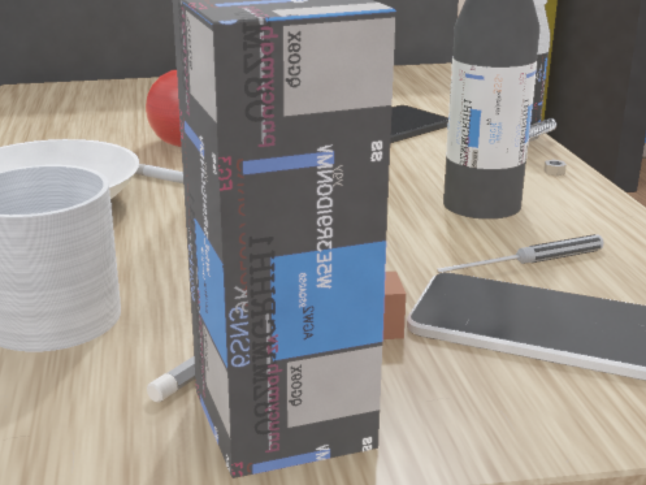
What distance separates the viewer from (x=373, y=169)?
376 mm

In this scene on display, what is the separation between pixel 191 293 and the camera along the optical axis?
0.449m

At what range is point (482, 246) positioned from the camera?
0.651 metres

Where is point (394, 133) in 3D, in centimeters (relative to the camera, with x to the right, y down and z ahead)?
(6.7, -10.2, 86.4)

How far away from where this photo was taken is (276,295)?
0.384 m

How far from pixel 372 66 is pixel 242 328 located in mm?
120

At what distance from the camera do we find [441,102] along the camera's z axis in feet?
3.259

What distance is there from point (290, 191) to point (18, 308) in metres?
0.215

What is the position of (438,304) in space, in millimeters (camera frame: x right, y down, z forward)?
(69, 37, 553)

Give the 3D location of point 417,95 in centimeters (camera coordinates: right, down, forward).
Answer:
(10.4, -16.2, 101.8)

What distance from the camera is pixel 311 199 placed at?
37.2 cm

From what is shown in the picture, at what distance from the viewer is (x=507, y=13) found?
63.9 cm

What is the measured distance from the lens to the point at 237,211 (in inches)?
14.26

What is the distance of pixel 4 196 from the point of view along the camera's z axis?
548 mm

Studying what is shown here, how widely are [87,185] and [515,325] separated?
267mm

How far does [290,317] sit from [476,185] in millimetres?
331
